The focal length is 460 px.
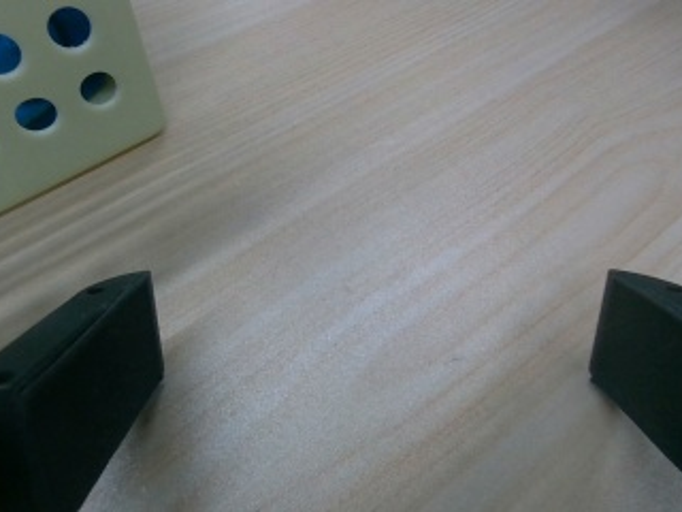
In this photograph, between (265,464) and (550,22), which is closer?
(265,464)

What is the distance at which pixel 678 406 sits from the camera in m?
0.070

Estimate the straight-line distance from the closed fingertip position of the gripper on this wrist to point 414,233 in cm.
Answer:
1.7

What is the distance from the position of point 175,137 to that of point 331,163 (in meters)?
0.046

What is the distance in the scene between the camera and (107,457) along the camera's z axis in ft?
0.222

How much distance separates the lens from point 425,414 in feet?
0.304

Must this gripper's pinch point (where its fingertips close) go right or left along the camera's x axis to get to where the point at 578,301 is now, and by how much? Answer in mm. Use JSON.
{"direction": "right", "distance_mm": 46}

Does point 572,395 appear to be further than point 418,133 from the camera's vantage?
No

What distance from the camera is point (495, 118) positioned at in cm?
14.1

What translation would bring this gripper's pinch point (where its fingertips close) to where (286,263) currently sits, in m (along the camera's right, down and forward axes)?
(-0.022, -0.006, -0.002)

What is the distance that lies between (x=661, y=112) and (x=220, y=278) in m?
0.142

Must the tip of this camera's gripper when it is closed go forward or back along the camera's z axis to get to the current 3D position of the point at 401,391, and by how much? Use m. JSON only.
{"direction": "back", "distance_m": 0.018}

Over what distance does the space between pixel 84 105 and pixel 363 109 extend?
7.6 cm

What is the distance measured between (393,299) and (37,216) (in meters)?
0.093

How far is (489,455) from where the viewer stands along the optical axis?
0.291 ft

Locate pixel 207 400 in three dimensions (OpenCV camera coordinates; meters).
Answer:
(-0.027, 0.029, 0.094)

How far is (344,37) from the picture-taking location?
162mm

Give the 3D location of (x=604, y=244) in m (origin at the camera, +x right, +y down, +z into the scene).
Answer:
(0.066, -0.003, 0.116)

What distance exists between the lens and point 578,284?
0.110 meters

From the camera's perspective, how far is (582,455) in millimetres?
89

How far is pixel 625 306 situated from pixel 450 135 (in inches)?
2.91

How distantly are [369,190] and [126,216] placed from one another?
2.49 inches

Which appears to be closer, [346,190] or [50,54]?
[50,54]

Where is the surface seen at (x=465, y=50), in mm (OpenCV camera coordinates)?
(43, -71, 159)

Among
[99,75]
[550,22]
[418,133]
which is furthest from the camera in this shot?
[550,22]

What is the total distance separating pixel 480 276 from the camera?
110 mm

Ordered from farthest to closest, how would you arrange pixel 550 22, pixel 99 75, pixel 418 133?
pixel 550 22 → pixel 418 133 → pixel 99 75
